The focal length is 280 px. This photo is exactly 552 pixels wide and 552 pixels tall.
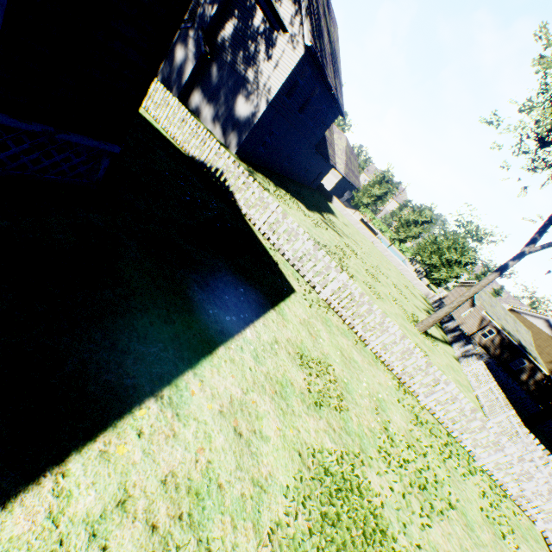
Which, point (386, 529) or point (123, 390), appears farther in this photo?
point (386, 529)

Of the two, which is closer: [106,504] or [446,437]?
[106,504]

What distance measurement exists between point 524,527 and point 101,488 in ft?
39.3

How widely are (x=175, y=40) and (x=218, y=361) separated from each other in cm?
2137

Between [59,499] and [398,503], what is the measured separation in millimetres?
5715

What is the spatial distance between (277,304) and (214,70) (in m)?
16.7

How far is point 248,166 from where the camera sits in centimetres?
1756

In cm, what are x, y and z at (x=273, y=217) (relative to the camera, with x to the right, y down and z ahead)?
(-8, -216, 1023)

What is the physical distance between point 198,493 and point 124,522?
0.81 metres

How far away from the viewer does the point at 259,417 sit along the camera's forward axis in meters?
4.54

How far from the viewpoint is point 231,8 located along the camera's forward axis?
15.8m

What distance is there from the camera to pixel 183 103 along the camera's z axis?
17.7m

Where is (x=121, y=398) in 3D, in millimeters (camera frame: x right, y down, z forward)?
(-1888, 1488, 3365)

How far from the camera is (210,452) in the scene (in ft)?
11.9

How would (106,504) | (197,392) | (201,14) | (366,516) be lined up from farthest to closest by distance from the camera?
(201,14) > (366,516) > (197,392) > (106,504)

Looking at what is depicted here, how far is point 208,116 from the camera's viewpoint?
57.5 ft

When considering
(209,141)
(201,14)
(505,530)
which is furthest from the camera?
(201,14)

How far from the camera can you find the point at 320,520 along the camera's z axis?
3893 mm

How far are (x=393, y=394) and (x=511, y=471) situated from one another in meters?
4.55

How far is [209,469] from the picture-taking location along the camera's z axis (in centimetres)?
347

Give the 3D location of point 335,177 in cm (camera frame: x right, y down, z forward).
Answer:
(888, -1463, 4088)

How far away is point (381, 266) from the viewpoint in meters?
26.6

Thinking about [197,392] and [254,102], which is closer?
[197,392]
